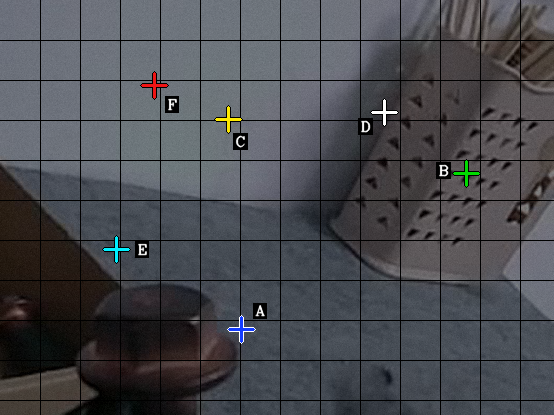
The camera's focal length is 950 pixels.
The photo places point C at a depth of 61.2 cm.
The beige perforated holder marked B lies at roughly 66.8 cm from the camera.
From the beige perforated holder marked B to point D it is 7.3 cm.
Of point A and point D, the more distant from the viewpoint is point D.
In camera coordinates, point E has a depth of 50.9 cm.
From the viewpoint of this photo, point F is 56.6 cm away.
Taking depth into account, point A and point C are 16.9 cm apart.
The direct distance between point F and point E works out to 11.2 cm.
